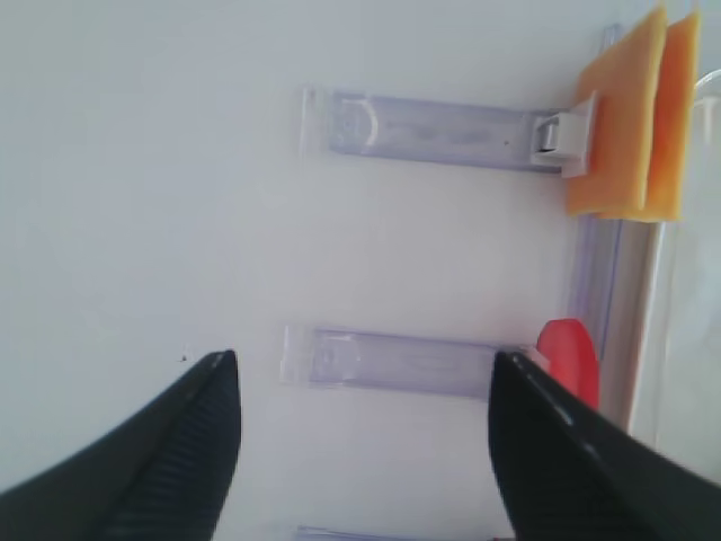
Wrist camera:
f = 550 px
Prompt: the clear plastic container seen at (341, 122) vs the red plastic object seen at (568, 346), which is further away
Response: Probably the clear plastic container.

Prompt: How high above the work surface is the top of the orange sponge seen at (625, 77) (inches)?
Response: Its top is 3.5 inches up.

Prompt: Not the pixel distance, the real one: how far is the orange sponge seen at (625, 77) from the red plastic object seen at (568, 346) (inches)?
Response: About 5.1 inches apart.

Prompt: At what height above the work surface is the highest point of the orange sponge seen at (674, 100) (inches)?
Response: It reaches 3.5 inches.

